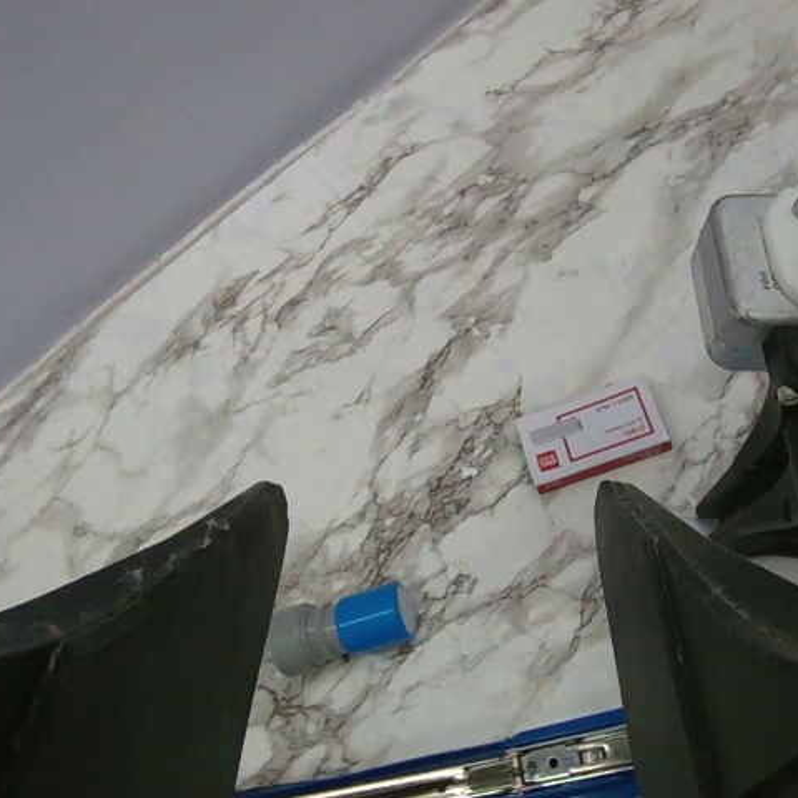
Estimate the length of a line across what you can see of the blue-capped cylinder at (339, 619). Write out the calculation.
True span ≈ 2.5 cm
Edge pixels: (335, 600), (348, 654)
Span in the image = √((348 − 335)² + (654 − 600)²) = 56 px
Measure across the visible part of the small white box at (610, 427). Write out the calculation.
True span ≈ 6.7 cm
Edge pixels: (526, 457), (658, 411)
Span in the image = √((658 − 526)² + (457 − 411)²) = 140 px
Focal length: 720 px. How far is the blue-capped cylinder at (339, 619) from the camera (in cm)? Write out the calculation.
Depth = focal length × true span / span in the image = 720 × 2.5 / 56 = 32.1 cm
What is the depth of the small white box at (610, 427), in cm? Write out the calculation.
Depth = focal length × true span / span in the image = 720 × 6.7 / 140 = 34.5 cm
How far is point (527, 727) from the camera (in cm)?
31.1
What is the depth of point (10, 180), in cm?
45.9
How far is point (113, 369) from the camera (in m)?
0.50
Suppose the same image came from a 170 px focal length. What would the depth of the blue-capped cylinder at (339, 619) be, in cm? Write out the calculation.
Depth = focal length × true span / span in the image = 170 × 2.5 / 56 = 7.6 cm
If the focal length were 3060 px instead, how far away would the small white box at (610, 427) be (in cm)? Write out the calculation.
Depth = focal length × true span / span in the image = 3060 × 6.7 / 140 = 146.4 cm
